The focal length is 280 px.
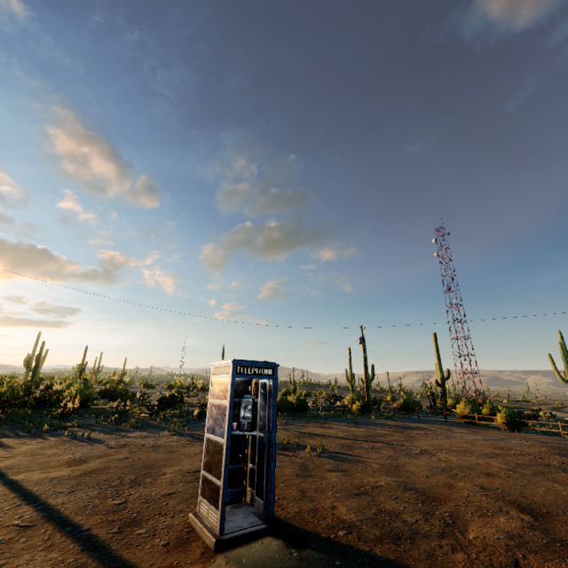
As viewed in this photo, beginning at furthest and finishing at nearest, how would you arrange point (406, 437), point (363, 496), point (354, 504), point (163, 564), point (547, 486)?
point (406, 437), point (547, 486), point (363, 496), point (354, 504), point (163, 564)

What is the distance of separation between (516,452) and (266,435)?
12.3 meters

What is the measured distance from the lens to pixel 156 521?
4.97m

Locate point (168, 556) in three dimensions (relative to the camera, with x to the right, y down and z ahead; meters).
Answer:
(-1.63, 3.83, 4.00)

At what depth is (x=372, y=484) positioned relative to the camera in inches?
286

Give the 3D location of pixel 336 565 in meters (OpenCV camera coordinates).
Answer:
(0.72, 3.85, 3.88)

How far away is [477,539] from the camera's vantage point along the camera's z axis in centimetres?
468

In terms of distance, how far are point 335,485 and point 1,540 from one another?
629cm

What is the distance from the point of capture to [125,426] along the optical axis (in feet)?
47.4

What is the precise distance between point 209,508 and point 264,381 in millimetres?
2168

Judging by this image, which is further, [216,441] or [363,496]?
[363,496]

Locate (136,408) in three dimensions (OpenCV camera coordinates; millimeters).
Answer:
(-10642, 8980, 20453)

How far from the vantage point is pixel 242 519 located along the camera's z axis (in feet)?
15.6

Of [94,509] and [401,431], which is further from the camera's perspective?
[401,431]

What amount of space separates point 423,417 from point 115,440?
27.0 meters

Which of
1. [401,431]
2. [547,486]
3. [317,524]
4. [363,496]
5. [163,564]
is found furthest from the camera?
[401,431]

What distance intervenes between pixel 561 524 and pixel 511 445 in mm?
9572

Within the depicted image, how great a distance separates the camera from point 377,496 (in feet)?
21.2

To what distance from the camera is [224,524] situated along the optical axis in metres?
4.56

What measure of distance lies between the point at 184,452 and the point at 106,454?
2434 millimetres

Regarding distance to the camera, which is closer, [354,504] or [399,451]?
[354,504]

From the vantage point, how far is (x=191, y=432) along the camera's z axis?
1372 centimetres

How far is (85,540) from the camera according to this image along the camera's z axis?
4289mm
